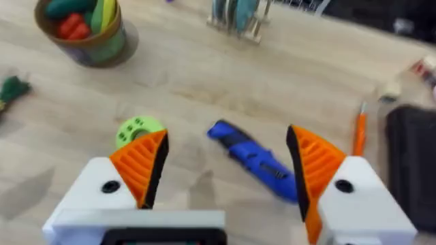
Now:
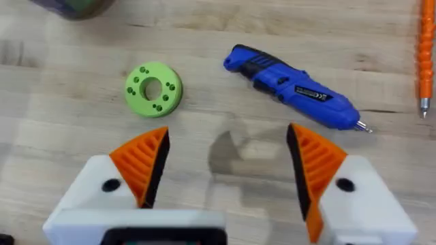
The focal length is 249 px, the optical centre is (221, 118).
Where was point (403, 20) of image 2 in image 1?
[344, 128]
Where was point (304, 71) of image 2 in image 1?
[269, 152]
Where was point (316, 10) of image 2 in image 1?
[284, 106]
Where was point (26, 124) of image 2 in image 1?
[7, 147]
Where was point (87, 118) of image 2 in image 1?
[72, 153]
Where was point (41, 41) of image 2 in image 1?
[49, 76]
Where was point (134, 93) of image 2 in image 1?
[125, 139]
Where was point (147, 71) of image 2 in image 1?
[141, 123]
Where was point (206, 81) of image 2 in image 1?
[189, 142]
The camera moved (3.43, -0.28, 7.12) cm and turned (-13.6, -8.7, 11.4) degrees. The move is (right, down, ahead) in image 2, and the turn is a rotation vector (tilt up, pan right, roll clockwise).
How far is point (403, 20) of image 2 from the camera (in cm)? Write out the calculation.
Same point in image 1: (344, 128)
Lens distortion: small
Without the rotation = (344, 128) rotated by (13.6, 8.7, -11.4) degrees = (394, 34)
Parallax in y = 34 − 20 = 14 px
Pixels from centre = 34 − 118 = -84 px
Depth = (focal length × move down − pixels from centre × move ahead) ÷ parallax = (249 × (-0.28) − (-84) × 7.12) ÷ 14 = (-69.72 − (-598.08)) ÷ 14 = 528.36 ÷ 14 = 37.7 cm
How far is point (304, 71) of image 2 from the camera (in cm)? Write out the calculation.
Same point in image 1: (269, 152)
Lens distortion: small
Without the rotation = (269, 152) rotated by (13.6, 8.7, -11.4) degrees = (310, 79)
Parallax in y = 79 − 71 = 8 px, too small to triangulate
Depth by eye ≈ 35.4 cm
